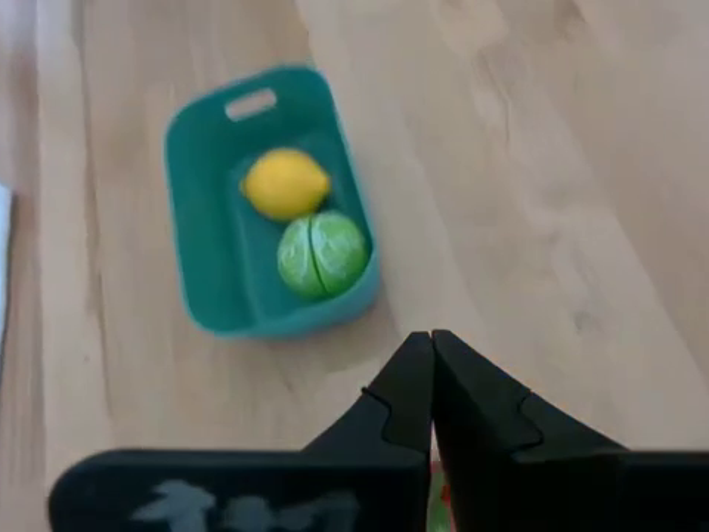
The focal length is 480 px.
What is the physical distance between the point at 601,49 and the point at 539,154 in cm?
8.9

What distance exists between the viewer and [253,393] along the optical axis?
0.945ft

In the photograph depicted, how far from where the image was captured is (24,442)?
1.029 feet

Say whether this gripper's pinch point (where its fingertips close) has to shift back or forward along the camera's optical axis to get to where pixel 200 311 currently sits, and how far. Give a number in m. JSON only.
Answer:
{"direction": "forward", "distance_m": 0.145}

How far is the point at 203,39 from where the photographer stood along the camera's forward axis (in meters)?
0.399

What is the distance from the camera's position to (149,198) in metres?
0.356

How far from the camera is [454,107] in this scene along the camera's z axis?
0.320m

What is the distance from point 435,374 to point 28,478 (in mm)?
329

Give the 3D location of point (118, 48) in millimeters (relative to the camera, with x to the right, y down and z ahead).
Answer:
(-201, -186, 419)

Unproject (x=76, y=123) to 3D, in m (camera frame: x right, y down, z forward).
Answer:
(-0.225, -0.116, 0.400)

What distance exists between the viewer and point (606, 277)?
0.259 metres

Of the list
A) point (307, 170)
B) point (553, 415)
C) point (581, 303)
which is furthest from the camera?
point (307, 170)

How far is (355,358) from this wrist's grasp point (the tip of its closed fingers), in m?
0.176

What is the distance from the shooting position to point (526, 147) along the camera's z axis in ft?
0.976

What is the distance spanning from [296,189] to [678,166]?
0.739ft

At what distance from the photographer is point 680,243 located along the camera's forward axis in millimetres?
255

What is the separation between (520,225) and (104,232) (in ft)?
0.949

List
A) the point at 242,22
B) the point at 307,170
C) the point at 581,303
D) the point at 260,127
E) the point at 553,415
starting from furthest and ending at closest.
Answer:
the point at 242,22 → the point at 260,127 → the point at 307,170 → the point at 581,303 → the point at 553,415

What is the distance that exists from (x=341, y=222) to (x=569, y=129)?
157mm

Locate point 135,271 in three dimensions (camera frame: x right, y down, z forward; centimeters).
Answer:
(-15.0, 0.4, 33.8)

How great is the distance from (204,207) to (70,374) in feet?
0.470

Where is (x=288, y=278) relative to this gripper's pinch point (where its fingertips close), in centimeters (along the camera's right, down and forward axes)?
(-5.3, -1.2, 16.3)

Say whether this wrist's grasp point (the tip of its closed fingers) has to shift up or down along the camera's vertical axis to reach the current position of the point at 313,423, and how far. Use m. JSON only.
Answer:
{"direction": "down", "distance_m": 0.070}

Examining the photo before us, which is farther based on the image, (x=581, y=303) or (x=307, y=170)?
(x=307, y=170)

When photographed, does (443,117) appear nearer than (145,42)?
Yes

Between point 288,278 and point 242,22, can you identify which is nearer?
point 288,278

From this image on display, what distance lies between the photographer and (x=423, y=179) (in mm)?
307
